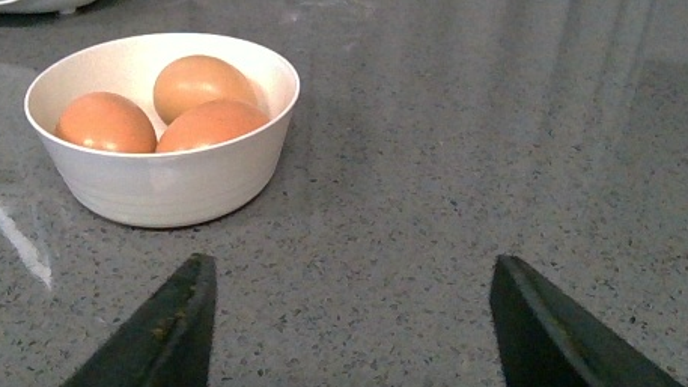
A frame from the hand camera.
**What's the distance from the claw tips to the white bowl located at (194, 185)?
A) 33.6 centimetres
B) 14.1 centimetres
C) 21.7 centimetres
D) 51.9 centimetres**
B

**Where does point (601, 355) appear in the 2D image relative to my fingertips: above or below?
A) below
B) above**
A

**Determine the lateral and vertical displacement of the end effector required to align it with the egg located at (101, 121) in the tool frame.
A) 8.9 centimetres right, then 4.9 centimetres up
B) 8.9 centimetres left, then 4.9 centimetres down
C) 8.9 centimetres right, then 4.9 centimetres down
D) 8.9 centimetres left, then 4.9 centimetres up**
B

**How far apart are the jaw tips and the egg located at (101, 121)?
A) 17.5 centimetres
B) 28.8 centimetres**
A

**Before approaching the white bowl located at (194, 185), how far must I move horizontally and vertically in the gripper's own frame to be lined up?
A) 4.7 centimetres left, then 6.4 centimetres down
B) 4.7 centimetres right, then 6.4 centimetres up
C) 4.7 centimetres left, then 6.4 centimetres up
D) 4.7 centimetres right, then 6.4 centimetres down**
A

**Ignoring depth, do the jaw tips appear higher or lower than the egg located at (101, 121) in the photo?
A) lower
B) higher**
A

